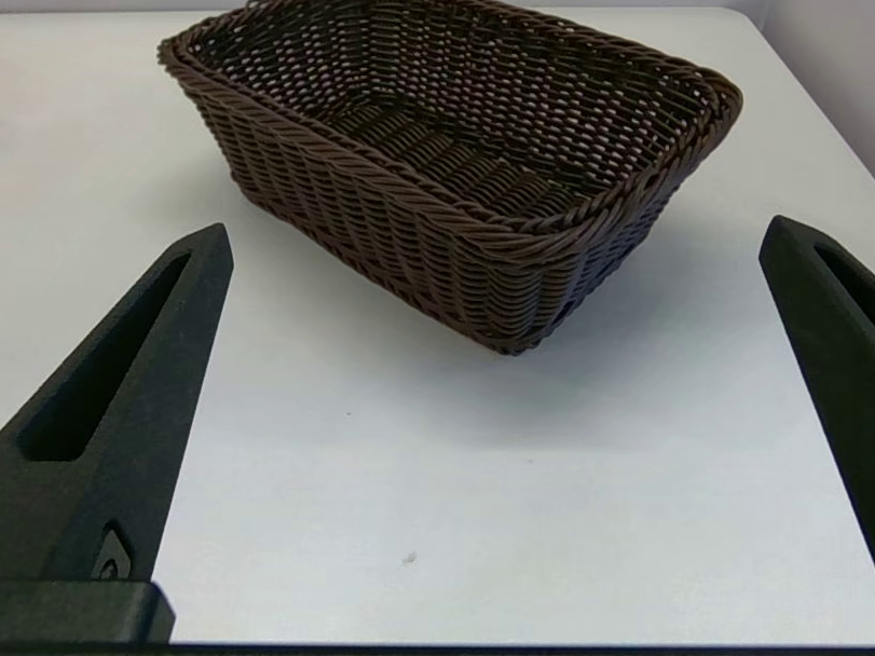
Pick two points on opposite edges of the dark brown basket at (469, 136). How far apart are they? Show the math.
True span ≈ 21.0 cm
Opposite edges: (338, 256), (498, 2)
Apparent span = √((498 - 338)² + (256 - 2)²) = 300 px
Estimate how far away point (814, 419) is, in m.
0.362
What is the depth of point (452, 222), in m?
0.324
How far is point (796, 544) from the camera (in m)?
0.312
